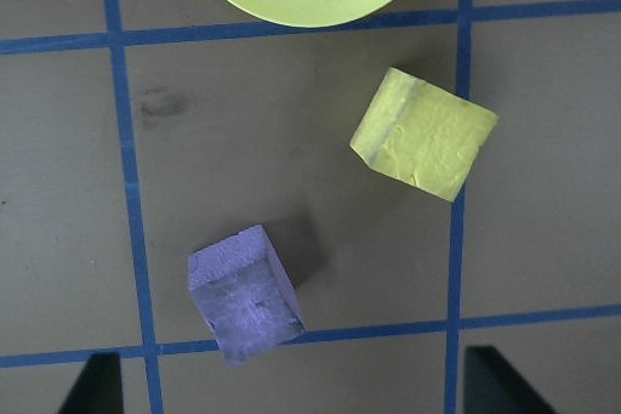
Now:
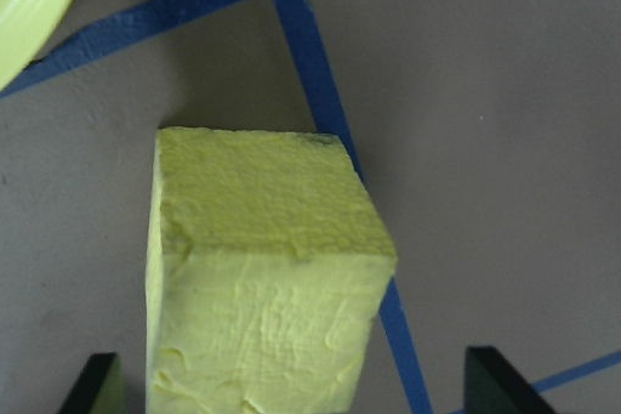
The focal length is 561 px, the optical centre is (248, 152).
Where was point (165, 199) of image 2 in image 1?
[410, 74]
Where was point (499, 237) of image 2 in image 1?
[523, 192]
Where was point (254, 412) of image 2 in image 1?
[414, 183]
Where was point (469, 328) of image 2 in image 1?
[495, 252]
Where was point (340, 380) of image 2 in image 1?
[456, 179]
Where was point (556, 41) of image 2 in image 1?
[569, 90]
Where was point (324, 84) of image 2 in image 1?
[466, 73]
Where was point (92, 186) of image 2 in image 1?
[350, 85]
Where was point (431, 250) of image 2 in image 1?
[488, 186]
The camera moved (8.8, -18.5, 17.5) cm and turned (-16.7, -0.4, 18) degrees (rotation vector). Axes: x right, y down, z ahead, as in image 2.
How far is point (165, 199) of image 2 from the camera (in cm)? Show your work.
Same point in image 1: (410, 74)
Lens distortion: small
With the camera's turn undone = (410, 74) rotated by (16.7, 0.4, -18) degrees = (368, -157)
Parallax in y = -157 − 199 = -356 px
Pixels from centre = -157 − 152 = -309 px
Depth = (focal length × move down − pixels from centre × move ahead) ÷ parallax = (561 × (-18.5) − (-309) × 17.5) ÷ (-356) = (-10378.5 − (-5407.5)) ÷ (-356) = -4971 ÷ (-356) = 14.0 cm
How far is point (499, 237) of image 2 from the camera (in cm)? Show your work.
Same point in image 1: (523, 192)
Lens distortion: small
With the camera's turn undone = (523, 192) rotated by (16.7, 0.4, -18) degrees = (513, -64)
Parallax in y = -64 − 237 = -301 px
Pixels from centre = -64 − 152 = -216 px
Depth = (focal length × move down − pixels from centre × move ahead) ÷ parallax = (561 × (-18.5) − (-216) × 17.5) ÷ (-301) = (-10378.5 − (-3780)) ÷ (-301) = -6598.5 ÷ (-301) = 21.9 cm
